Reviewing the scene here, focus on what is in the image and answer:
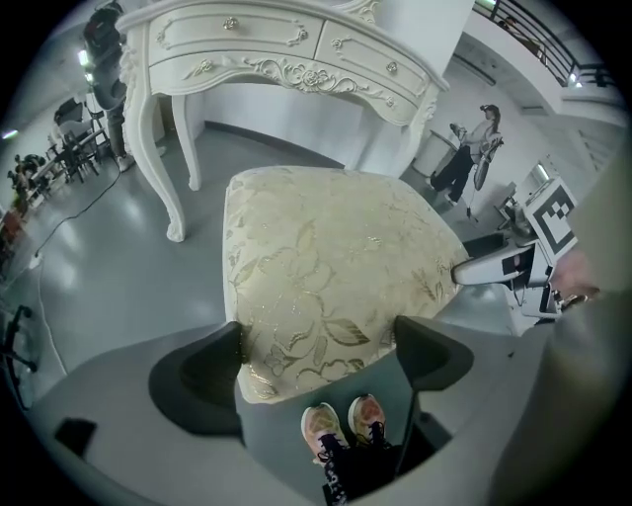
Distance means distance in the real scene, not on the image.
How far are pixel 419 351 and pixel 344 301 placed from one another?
0.058m

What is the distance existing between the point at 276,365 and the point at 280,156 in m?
1.406

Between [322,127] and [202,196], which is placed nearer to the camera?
[202,196]

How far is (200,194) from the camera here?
69.2cm

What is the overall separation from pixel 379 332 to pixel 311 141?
1353mm

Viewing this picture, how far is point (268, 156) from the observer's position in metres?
1.100

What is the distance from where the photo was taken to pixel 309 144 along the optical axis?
42.70 inches

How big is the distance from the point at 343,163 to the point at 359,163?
0.156m

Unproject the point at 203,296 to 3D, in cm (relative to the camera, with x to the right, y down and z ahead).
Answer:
(-38.7, 16.3, 43.1)

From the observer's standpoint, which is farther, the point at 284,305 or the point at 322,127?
the point at 322,127

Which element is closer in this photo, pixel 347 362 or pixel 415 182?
pixel 347 362

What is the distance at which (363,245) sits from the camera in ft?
0.402

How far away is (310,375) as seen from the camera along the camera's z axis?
0.269ft

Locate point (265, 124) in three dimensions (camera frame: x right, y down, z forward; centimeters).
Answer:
(-46.7, -115.3, 108.7)

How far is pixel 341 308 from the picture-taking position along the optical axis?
0.098 meters

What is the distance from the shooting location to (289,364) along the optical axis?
8.2 centimetres

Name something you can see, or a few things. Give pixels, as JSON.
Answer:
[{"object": "white dressing table", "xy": [295, 59]}]

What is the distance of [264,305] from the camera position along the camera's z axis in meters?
0.095
